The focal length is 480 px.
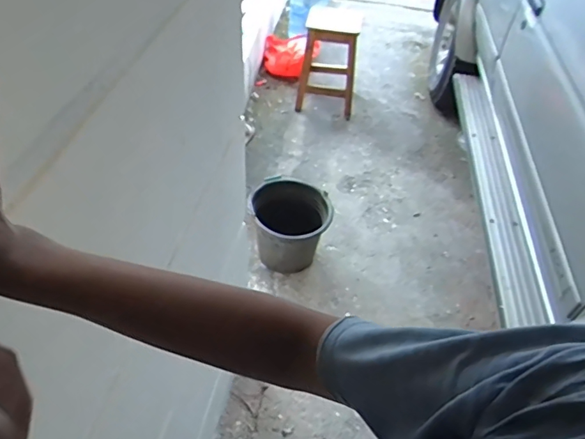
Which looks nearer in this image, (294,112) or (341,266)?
(341,266)

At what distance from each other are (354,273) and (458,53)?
1.405 m

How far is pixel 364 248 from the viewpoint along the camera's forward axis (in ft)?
6.872

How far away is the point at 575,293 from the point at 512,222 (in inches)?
26.49

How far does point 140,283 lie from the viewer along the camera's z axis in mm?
330

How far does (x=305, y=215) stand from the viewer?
1941mm

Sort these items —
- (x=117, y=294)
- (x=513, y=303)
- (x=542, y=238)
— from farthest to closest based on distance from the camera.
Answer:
(x=513, y=303) > (x=542, y=238) > (x=117, y=294)

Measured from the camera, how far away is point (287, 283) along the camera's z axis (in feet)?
6.300

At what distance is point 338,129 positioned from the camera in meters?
2.868

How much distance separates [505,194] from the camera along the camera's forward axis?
1.733 meters

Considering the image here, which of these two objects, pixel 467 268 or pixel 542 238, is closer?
pixel 542 238

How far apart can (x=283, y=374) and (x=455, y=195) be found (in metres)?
2.213

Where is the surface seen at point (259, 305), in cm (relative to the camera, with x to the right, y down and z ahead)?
(-2.6, 6.8, 37.6)

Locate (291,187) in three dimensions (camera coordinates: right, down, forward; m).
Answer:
(-0.004, -0.131, 1.967)

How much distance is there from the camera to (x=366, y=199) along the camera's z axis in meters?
2.387

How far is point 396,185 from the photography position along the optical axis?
2.459m

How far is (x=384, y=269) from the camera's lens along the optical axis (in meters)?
2.029

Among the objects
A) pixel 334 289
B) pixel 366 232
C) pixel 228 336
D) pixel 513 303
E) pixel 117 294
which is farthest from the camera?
pixel 366 232

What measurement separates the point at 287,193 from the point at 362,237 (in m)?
0.424

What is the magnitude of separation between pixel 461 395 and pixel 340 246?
6.137 feet

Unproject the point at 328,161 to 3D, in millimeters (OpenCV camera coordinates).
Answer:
(194, -309, 2578)

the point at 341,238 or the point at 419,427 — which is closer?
the point at 419,427

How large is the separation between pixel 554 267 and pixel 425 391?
1.022 meters
